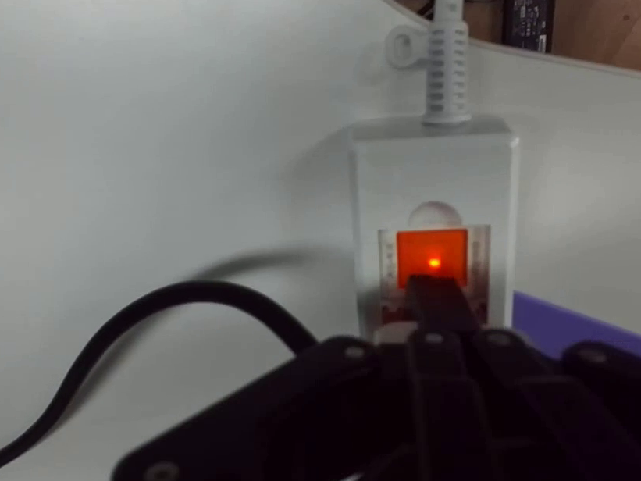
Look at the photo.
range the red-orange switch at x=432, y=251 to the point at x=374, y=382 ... 63 mm
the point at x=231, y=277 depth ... 226 mm
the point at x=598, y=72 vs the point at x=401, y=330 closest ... The point at x=401, y=330
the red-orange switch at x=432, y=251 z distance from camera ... 172 mm
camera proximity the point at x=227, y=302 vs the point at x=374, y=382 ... The point at x=374, y=382
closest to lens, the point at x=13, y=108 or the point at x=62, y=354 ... The point at x=13, y=108
